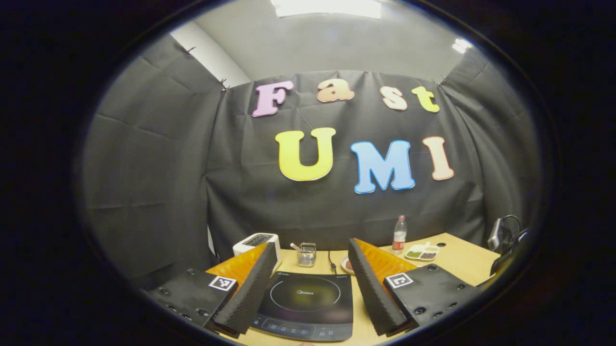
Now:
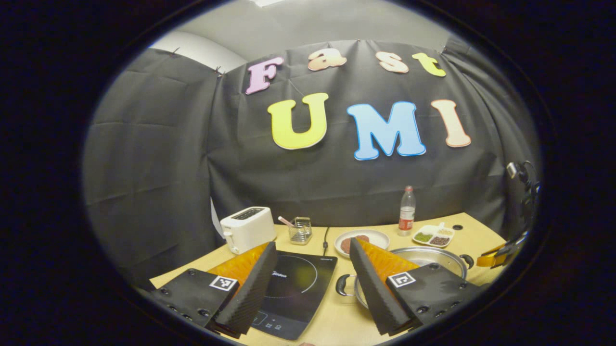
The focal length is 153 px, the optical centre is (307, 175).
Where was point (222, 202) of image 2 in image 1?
[220, 225]
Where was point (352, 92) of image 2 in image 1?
[356, 128]
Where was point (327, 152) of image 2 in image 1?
[329, 185]
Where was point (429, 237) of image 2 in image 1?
[419, 253]
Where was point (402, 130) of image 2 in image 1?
[396, 167]
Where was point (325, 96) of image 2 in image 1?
[333, 131]
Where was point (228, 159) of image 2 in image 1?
[230, 183]
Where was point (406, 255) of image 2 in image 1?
hidden
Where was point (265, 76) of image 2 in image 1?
[274, 100]
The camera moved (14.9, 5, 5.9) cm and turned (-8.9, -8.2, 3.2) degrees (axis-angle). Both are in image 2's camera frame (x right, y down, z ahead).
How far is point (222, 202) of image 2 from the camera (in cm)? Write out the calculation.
Match in image 1: (220, 225)
Lens distortion: too large to triangulate
Depth by eye ≈ 94.5 cm
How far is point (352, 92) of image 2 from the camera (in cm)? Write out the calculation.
Match in image 1: (356, 128)
Lens distortion: too large to triangulate
Depth by eye ≈ 69.2 cm
